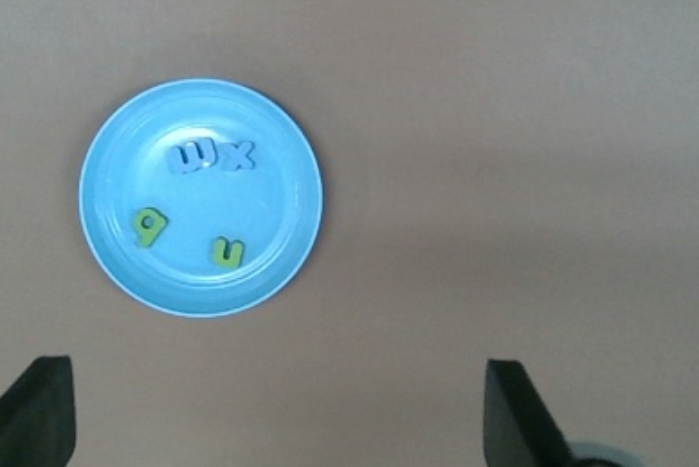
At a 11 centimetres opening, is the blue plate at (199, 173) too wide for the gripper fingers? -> Yep
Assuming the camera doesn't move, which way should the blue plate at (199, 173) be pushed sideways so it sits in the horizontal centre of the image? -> Right
